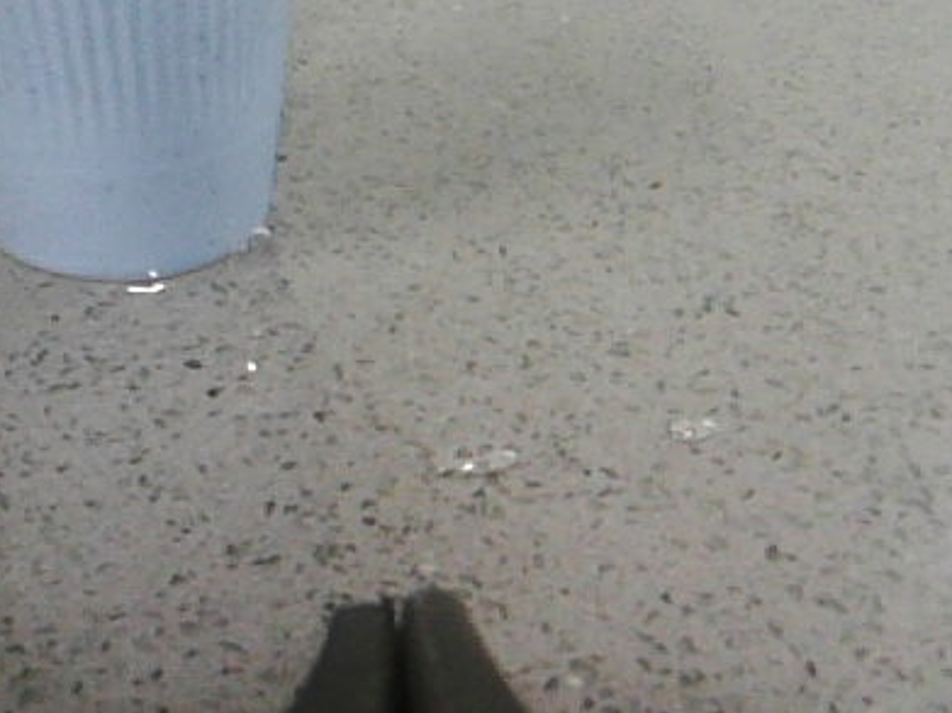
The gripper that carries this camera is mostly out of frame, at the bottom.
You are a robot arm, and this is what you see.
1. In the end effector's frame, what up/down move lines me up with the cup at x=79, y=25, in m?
0.055 up
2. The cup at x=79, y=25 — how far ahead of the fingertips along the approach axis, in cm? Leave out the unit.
9.4
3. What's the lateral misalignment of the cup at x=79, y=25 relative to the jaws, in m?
0.050 left
